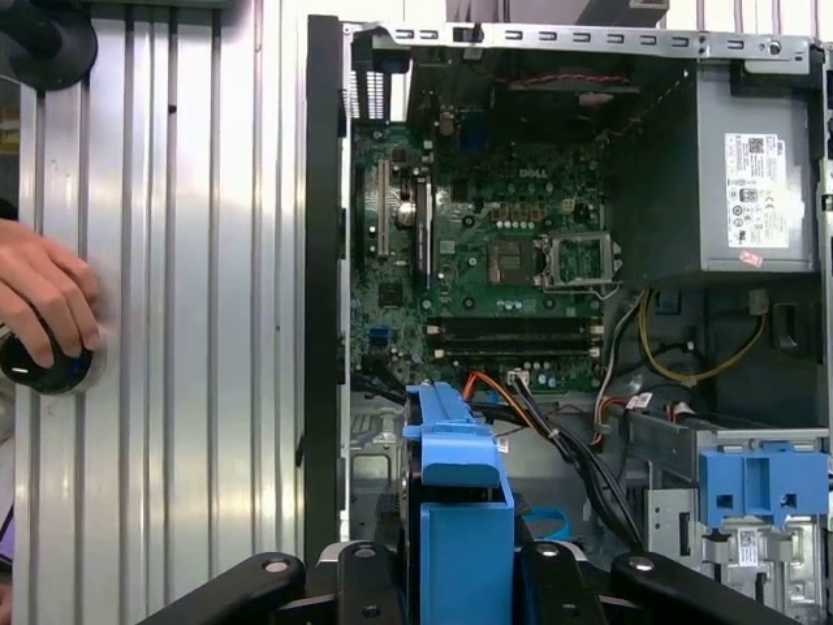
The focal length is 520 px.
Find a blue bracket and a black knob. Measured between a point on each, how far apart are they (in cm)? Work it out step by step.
Blue bracket: pixel (466, 539), depth ≈ 11.6 cm
Black knob: pixel (65, 376), depth ≈ 43.8 cm
Offset in the image plane ≈ 31.0 cm
Depth offset = 43.8 − 11.6 = 32.2 cm
Straight-line distance = √(offset in the image plane² + depth offset²) = √(31.0² + 32.2²) = 44.7 cm
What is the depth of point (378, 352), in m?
0.464
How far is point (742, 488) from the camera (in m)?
0.324
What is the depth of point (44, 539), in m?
0.462
